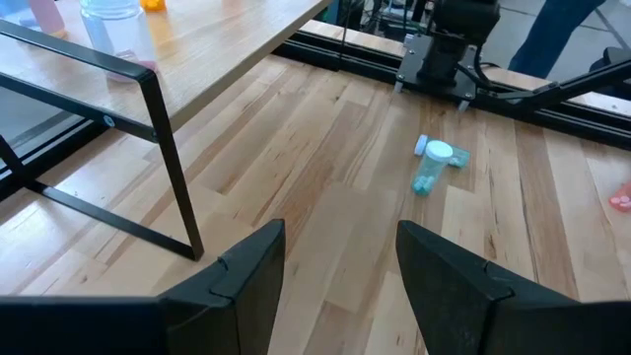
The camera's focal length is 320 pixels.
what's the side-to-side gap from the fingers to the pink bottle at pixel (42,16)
left: 20.2 centimeters

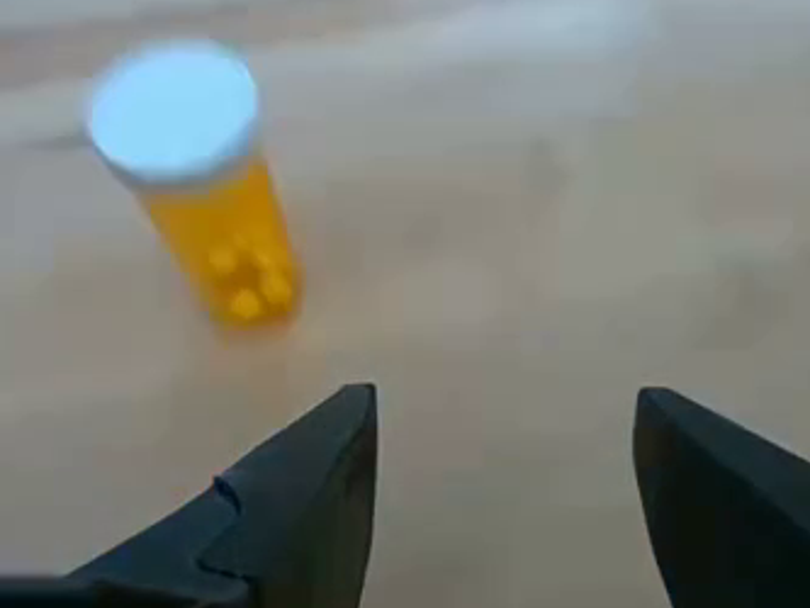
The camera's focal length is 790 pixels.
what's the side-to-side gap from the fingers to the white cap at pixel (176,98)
left: 5.5 centimeters

